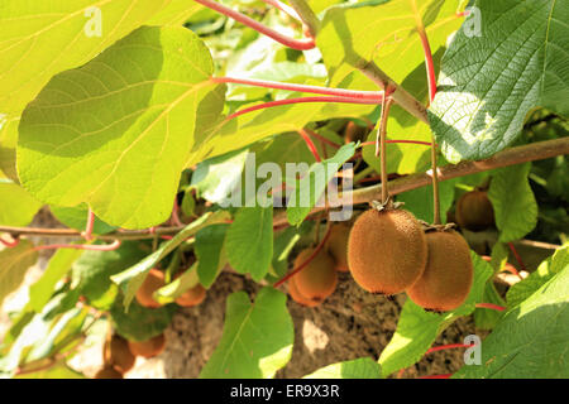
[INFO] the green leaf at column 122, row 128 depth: 0.554 meters
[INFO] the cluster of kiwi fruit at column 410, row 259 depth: 0.524 meters
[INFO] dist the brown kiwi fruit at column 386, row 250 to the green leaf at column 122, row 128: 0.197 meters
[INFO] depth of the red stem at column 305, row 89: 0.562 meters
